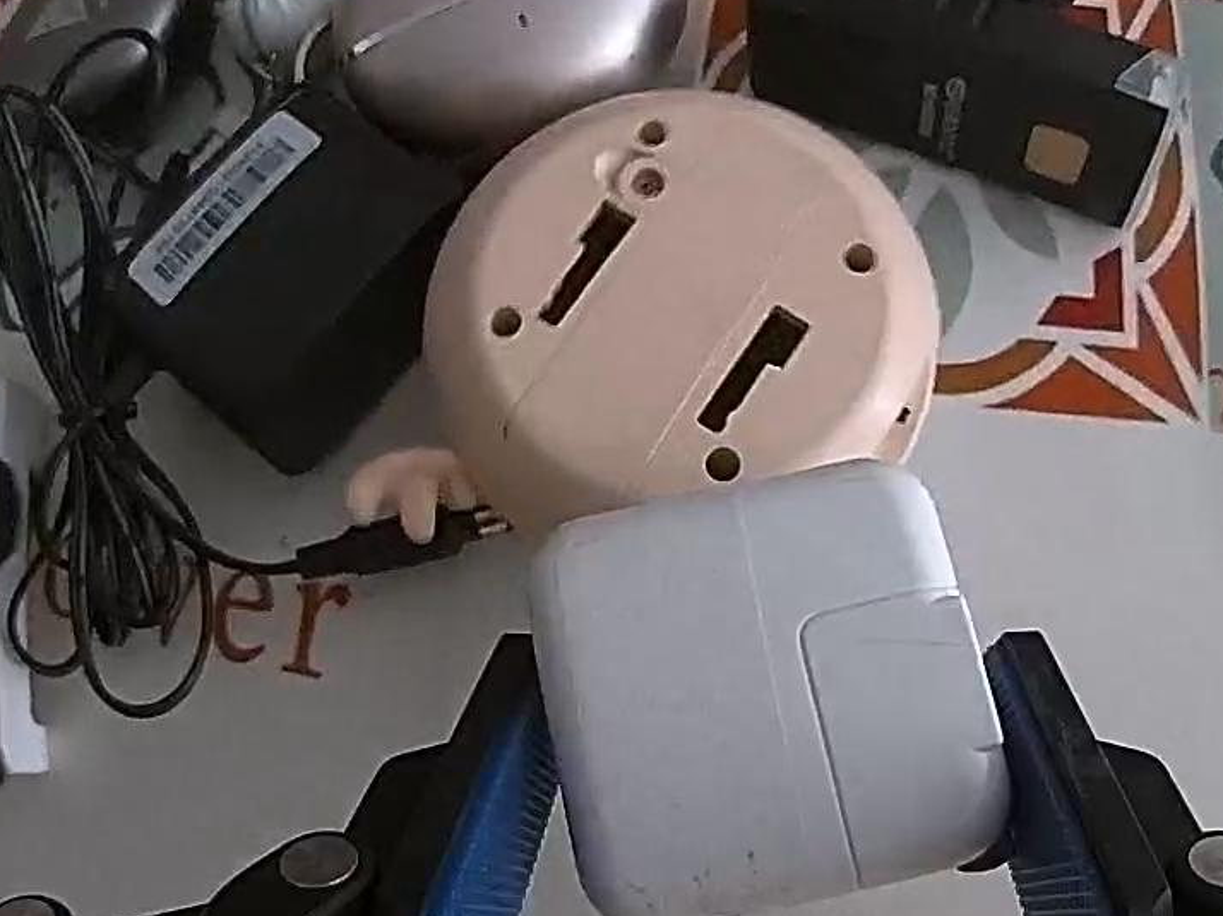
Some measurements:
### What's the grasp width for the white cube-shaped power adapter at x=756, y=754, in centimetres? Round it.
approx. 4 cm

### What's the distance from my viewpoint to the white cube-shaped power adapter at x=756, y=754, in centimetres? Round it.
approx. 10 cm

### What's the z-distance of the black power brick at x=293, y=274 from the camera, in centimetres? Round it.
approx. 15 cm

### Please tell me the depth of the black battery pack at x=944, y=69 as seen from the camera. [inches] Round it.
approx. 6 in

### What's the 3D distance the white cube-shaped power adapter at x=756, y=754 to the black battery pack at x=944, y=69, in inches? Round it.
approx. 4 in

